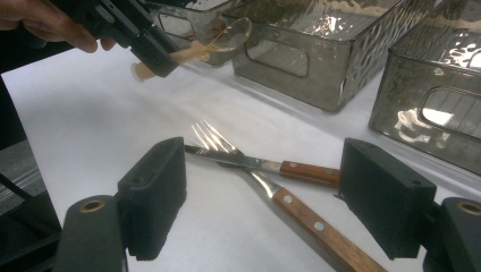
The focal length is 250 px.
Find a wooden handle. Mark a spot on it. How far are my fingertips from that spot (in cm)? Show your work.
Where the fingertips would meet: at (259, 150), depth ≈ 11.2 cm
Wooden handle: at (331, 240), depth ≈ 15.1 cm
Forward = object depth − fingertip depth = 15.1 − 11.2 = 3.9 cm
Right of the fingertips ≈ 4.8 cm
Down from the fingertips ≈ 5.8 cm
Straight-line distance = √(forward² + right² + down²) = √(3.9² + 4.8² + 5.8²) = 8.5 cm
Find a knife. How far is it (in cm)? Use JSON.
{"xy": [321, 176], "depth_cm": 18.7}
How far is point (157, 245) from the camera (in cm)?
7.0
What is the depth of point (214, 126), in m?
0.261
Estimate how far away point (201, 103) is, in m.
0.292
